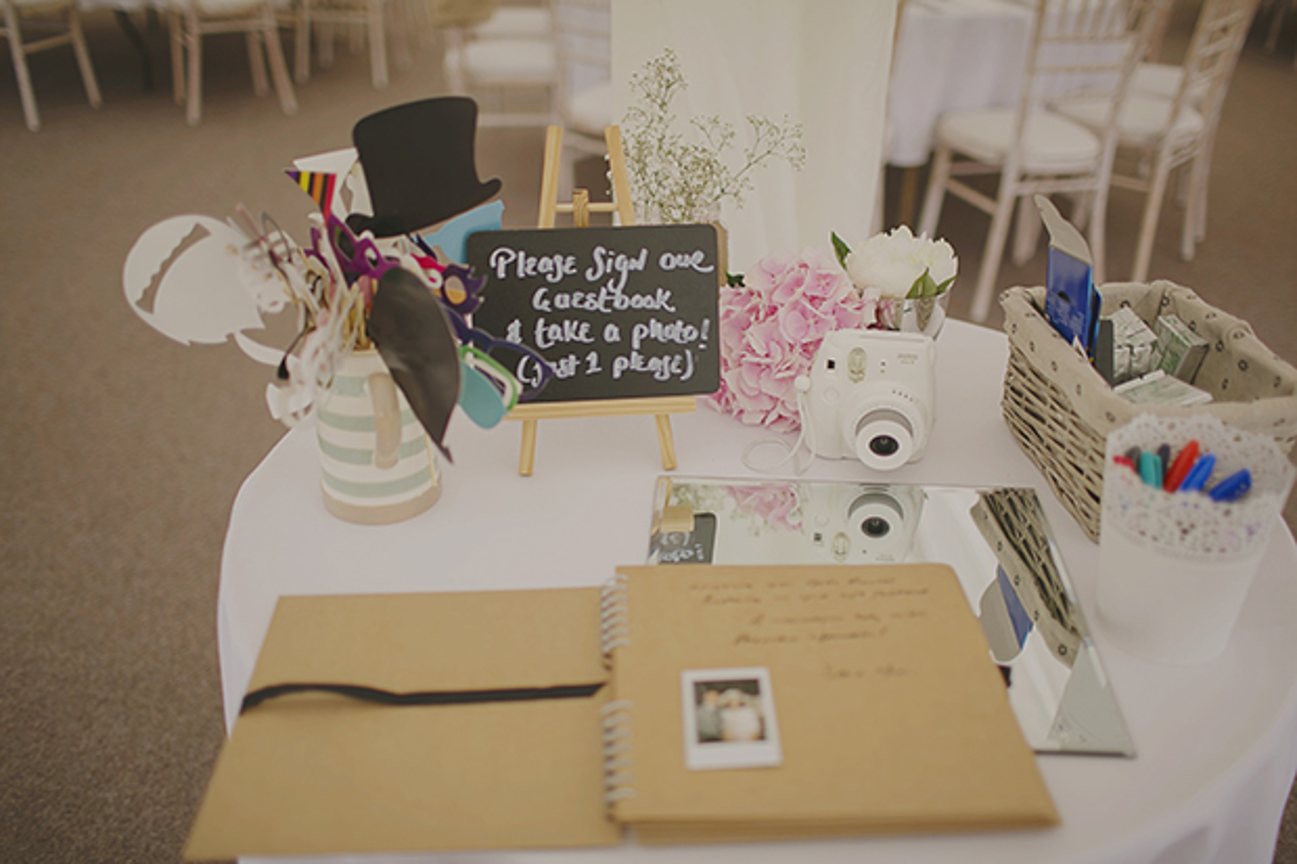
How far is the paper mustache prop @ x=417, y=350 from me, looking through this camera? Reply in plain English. From the viewpoint of this photo, the paper mustache prop @ x=417, y=350 is 90.5 cm away.
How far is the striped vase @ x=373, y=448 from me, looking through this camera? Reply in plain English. From the viewpoint of this photo, the striped vase @ x=373, y=448 is 101.8 cm away.
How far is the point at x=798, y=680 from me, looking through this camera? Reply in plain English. From the viewpoint of this photo, the point at x=798, y=680 is 86.1 cm away.
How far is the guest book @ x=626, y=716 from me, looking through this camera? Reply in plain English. From the viewpoint of this photo, the guest book @ x=626, y=716 is 83.6 cm away.
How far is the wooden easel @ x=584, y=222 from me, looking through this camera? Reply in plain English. From the viewpoint of this photo, the wooden easel @ x=584, y=222 is 111.7 cm away.
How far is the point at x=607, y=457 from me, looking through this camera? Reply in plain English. From the viewpoint of this photo, the point at x=607, y=457 is 116.5 cm away.
